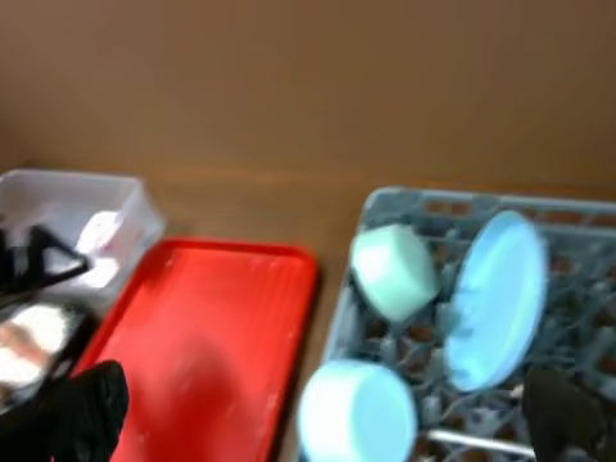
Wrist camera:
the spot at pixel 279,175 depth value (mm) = 786
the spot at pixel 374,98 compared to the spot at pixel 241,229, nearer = spot at pixel 374,98
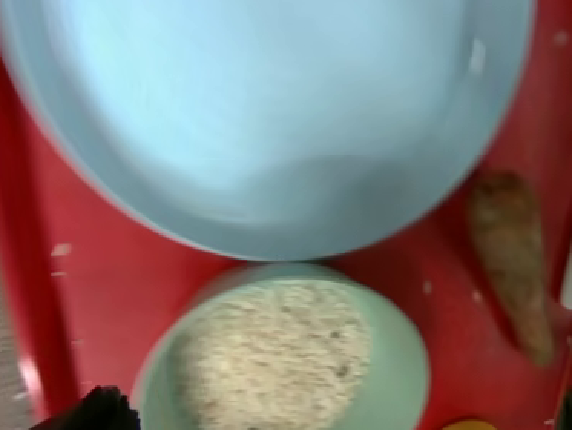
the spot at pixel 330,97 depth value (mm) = 209
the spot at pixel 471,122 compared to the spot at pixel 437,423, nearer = spot at pixel 471,122
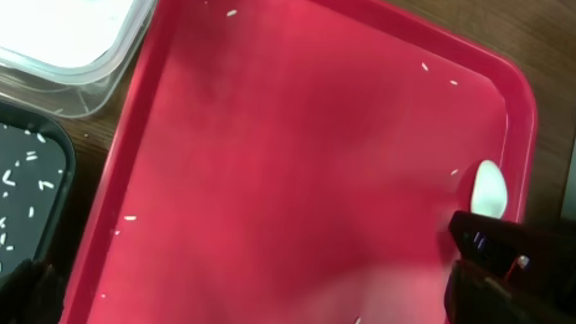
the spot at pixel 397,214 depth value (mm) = 303
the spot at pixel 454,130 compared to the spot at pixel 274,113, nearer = spot at pixel 274,113
